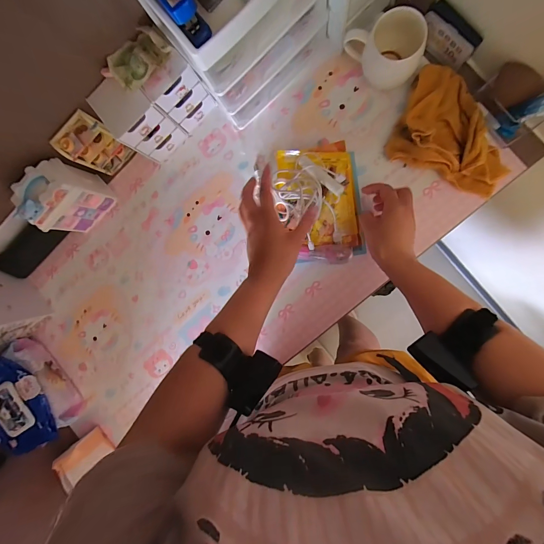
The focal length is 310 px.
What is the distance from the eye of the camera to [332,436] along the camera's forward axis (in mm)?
224

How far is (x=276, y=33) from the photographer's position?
428mm

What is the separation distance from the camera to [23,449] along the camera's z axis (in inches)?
22.83

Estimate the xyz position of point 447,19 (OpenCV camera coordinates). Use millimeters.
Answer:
(267, -384, 465)

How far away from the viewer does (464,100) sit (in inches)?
19.32

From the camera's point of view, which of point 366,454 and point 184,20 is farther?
point 184,20

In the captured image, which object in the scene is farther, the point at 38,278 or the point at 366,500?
the point at 38,278

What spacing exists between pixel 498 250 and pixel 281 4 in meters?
0.955

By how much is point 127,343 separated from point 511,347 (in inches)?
25.05

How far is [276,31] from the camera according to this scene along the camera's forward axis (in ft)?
1.393

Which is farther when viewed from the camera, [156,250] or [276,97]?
[156,250]

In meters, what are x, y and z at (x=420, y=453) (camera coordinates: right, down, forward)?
(0.096, 0.118, 0.199)

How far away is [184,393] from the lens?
334 mm

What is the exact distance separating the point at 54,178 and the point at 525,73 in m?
0.735

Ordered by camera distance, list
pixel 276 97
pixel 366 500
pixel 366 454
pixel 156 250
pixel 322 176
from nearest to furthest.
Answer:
pixel 366 500, pixel 366 454, pixel 322 176, pixel 276 97, pixel 156 250

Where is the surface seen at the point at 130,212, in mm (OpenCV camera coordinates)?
(-285, -119, 616)

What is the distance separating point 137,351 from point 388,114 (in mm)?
656

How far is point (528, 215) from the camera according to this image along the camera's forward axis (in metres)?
0.705

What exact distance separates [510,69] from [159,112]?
0.538 meters

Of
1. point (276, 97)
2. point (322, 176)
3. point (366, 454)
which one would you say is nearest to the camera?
point (366, 454)

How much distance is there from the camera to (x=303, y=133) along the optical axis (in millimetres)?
561

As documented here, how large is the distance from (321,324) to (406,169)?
0.311 m

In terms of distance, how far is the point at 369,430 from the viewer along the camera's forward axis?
0.728 ft
